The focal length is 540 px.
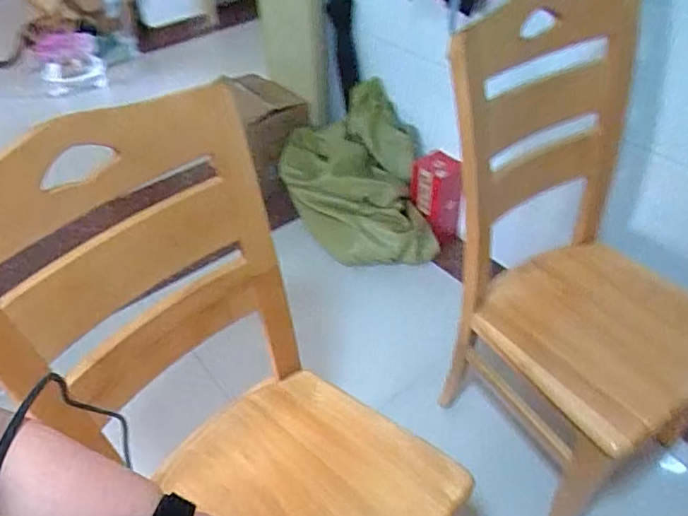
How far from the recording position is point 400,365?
1668 mm

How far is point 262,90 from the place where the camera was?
224.1 cm

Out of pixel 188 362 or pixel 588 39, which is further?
pixel 188 362

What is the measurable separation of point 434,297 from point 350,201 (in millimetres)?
418

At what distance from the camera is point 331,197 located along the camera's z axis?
71.63 inches

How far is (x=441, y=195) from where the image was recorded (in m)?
1.738

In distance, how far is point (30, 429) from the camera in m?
0.299

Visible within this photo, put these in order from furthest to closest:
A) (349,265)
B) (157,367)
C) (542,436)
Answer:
(349,265) → (542,436) → (157,367)

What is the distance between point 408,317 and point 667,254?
29.38 inches

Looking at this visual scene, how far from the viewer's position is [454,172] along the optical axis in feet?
5.584

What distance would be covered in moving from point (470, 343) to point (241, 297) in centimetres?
61.5

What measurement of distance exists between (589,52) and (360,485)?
2.922 ft

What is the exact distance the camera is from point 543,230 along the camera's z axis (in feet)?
4.942

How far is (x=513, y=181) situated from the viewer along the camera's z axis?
107.7 centimetres

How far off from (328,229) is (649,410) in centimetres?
111.6

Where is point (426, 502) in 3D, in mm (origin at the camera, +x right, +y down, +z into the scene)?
(127, 377, 838)

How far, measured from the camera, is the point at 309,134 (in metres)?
1.940

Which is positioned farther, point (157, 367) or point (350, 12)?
point (350, 12)

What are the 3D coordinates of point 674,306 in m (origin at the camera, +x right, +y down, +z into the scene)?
(0.658, 0.096, 1.079)

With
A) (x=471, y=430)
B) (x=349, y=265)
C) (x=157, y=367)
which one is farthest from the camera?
(x=349, y=265)

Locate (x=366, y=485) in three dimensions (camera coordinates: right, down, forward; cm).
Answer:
(3.6, 36.7, 87.7)

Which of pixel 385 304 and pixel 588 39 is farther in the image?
pixel 385 304

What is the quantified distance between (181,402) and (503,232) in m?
1.037
